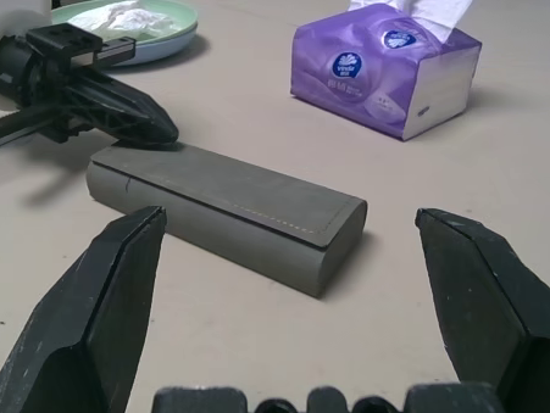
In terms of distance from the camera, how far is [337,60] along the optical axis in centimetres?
38.0

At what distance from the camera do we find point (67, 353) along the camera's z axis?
2.98 inches

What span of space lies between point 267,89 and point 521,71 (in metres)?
0.273

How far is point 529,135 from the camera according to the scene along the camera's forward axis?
38.0cm

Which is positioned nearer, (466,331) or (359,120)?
(466,331)

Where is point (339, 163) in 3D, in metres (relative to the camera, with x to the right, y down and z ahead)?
(0.044, -0.030, 0.335)

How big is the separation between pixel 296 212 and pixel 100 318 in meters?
0.159

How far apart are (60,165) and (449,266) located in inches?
11.02

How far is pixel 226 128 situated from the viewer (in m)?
0.375

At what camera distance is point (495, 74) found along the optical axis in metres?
0.501

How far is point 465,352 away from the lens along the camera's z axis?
0.101 metres

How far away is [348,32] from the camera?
37.7cm

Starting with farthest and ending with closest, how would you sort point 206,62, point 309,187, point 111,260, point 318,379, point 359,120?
1. point 206,62
2. point 359,120
3. point 309,187
4. point 318,379
5. point 111,260

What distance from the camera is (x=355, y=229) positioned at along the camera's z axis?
0.826 feet

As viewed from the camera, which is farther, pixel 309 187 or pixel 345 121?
pixel 345 121

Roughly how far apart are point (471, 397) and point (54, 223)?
0.813 feet

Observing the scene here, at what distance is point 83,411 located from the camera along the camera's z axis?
0.271ft

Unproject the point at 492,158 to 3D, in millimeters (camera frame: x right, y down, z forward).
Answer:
(151, -34, 348)

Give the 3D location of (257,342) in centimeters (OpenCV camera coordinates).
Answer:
(-0.7, 5.6, 20.3)

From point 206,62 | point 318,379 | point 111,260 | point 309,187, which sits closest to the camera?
point 111,260

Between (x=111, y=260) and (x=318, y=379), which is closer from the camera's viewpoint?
(x=111, y=260)

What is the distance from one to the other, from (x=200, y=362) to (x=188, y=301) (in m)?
0.034

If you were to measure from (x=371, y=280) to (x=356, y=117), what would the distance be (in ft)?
0.600
